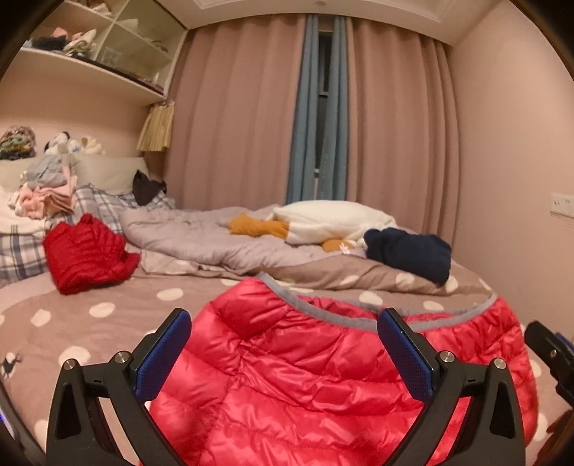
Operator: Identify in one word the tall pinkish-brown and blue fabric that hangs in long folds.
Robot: Curtains
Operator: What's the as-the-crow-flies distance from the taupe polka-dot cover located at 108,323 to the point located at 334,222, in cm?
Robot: 77.6 centimeters
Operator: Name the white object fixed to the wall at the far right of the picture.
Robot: a wall outlet or switch plate
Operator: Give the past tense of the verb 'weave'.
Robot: wove
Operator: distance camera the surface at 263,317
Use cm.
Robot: 17.3 centimeters
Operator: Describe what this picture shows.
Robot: A gripper reaches toward a red quilted item on a polka-dot bed, with clothes and bedding scattered around and curtains behind.
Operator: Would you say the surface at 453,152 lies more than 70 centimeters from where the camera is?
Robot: Yes
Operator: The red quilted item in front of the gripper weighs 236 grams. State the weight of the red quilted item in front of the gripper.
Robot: The red quilted item weighs 236 grams.
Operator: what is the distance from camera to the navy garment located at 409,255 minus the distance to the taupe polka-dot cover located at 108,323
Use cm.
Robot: 31.0 centimeters
